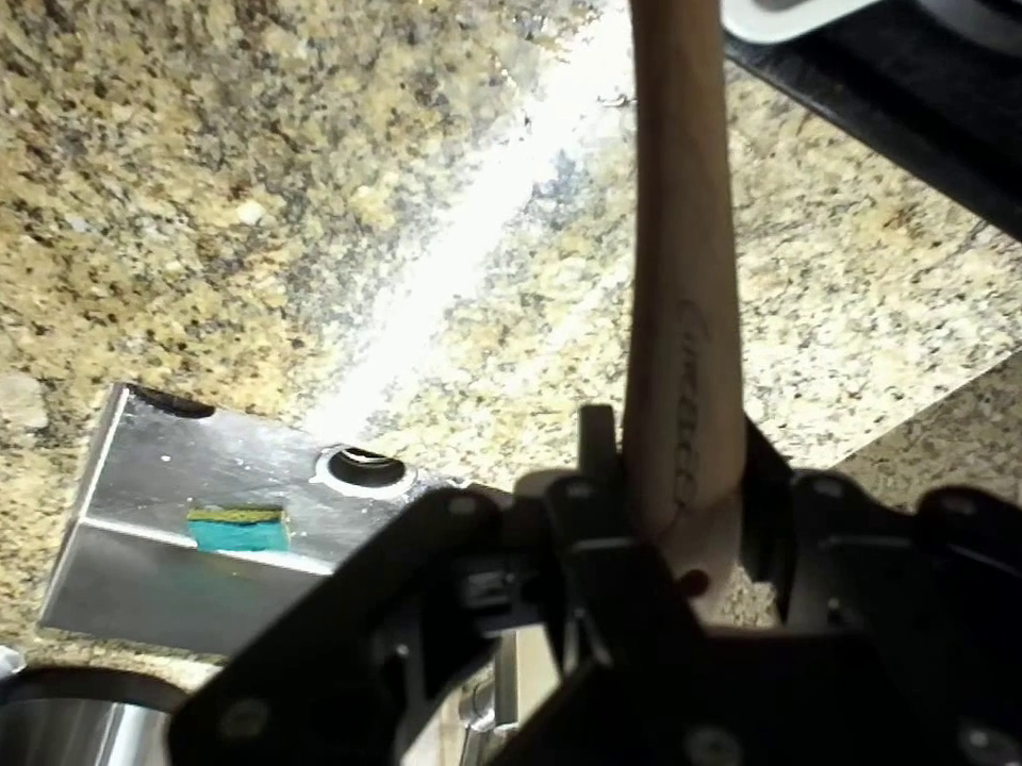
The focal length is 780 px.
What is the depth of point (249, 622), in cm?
101.7
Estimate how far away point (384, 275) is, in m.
0.456
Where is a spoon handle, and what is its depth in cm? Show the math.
Position in the image: (688, 266)
Endpoints: (635, 297), (737, 297)
Span in the image = 737 − 635 = 102 px
Actual span ≈ 1.9 cm
Distance from the camera = focal length × actual span / span in the image = 780 × 1.9 / 102 = 14.5 cm
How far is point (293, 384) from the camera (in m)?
0.532
